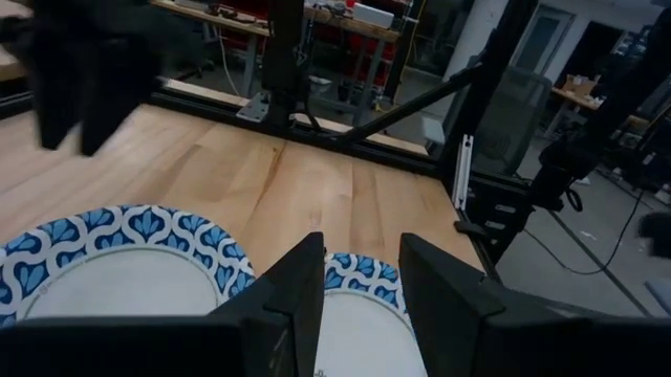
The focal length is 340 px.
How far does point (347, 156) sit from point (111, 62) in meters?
0.491

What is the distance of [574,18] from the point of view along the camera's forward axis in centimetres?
411.5

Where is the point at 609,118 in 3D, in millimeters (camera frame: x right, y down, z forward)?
(471, -127, 581)

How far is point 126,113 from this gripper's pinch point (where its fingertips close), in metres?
0.232

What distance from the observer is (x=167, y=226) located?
12.63 inches

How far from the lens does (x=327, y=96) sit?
3.306 m

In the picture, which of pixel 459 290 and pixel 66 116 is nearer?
pixel 459 290

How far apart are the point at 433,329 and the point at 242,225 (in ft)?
1.222

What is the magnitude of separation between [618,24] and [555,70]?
0.738 metres

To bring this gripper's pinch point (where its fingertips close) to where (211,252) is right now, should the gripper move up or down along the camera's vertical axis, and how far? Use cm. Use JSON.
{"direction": "down", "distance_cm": 3.8}

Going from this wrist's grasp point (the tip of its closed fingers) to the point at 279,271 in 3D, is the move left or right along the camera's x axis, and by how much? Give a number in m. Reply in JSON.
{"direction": "left", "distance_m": 0.023}

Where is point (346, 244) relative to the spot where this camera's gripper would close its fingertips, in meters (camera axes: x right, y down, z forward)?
(0.001, 0.050, 0.337)

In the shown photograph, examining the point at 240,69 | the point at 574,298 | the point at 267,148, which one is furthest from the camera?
the point at 240,69

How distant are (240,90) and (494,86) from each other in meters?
2.761

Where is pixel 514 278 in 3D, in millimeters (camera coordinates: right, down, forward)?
(955, 466, 1825)

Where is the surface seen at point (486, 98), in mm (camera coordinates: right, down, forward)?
(270, -169, 611)

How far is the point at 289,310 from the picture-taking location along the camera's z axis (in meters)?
0.060

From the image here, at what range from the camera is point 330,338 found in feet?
1.041

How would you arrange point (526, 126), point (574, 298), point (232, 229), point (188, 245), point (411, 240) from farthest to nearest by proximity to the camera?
point (574, 298) > point (526, 126) > point (232, 229) > point (188, 245) > point (411, 240)

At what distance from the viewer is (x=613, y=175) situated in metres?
3.767

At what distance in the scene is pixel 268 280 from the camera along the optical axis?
0.072 m

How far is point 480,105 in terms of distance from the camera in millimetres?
618

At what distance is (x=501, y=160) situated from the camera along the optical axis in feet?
5.488

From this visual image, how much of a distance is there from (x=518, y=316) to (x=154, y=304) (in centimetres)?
30.7

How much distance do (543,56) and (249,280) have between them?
17.207 ft

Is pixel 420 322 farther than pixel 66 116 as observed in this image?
No

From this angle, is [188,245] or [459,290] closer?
[459,290]
